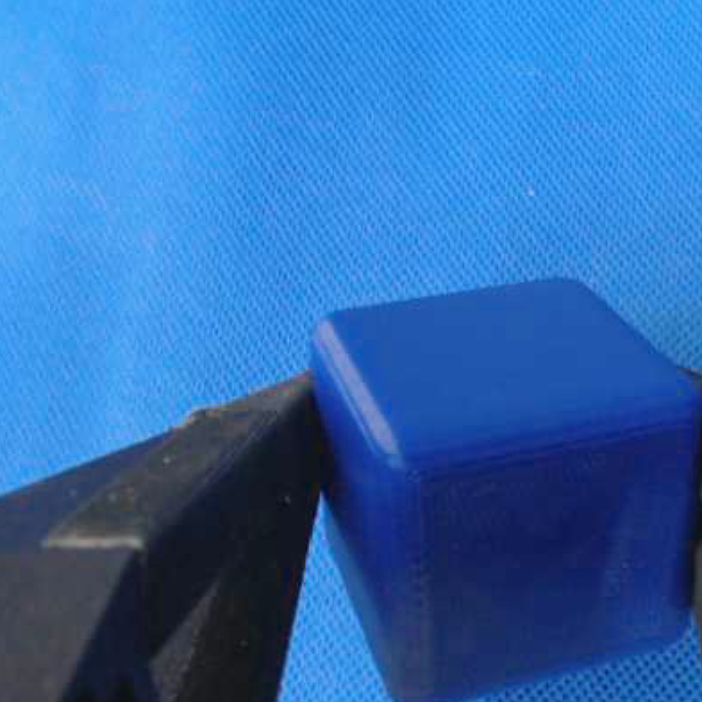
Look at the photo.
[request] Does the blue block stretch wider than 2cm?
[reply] Yes
